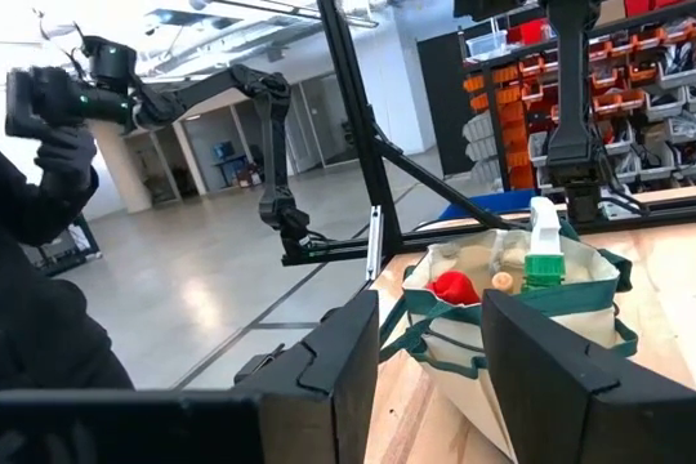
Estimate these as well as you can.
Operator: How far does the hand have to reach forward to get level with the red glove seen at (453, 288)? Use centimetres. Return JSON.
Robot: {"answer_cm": 21.1}
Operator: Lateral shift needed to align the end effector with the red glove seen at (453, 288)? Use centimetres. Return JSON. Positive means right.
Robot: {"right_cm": 4.3}
